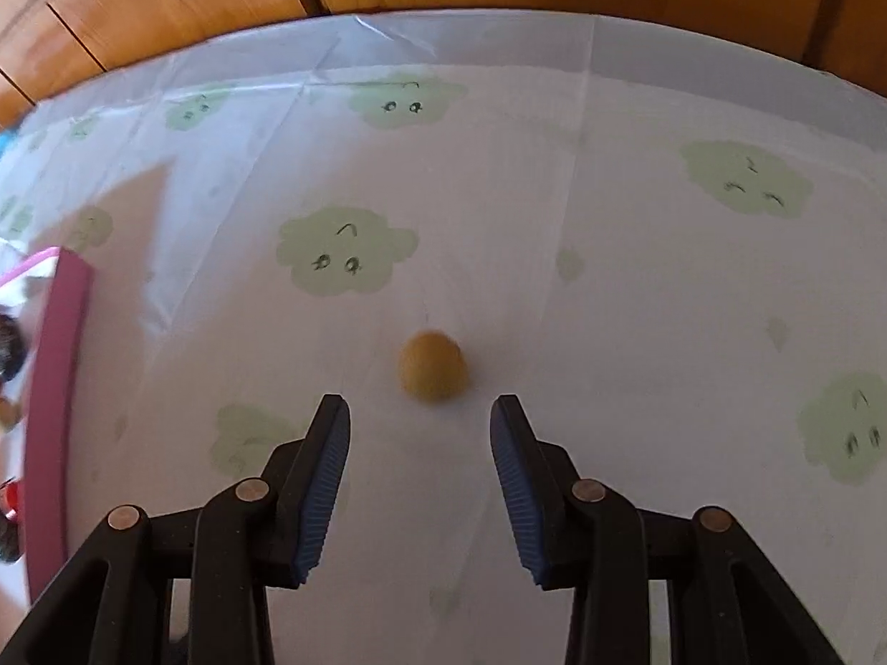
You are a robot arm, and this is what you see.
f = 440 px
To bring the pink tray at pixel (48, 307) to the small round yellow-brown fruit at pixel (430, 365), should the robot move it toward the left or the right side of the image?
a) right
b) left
a) right
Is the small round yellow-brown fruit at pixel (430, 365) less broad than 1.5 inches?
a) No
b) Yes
b) Yes
